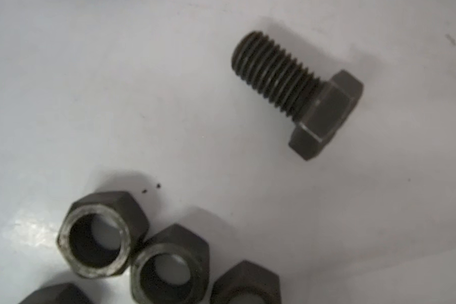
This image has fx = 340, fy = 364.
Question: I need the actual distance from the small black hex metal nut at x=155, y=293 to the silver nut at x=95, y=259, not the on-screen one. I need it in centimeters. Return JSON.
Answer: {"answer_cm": 2.0}

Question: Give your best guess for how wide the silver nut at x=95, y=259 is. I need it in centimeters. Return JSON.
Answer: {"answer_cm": 2.0}

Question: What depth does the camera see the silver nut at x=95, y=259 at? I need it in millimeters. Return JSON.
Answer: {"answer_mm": 99}

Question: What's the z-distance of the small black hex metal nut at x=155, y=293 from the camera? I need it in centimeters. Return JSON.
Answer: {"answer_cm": 9.9}

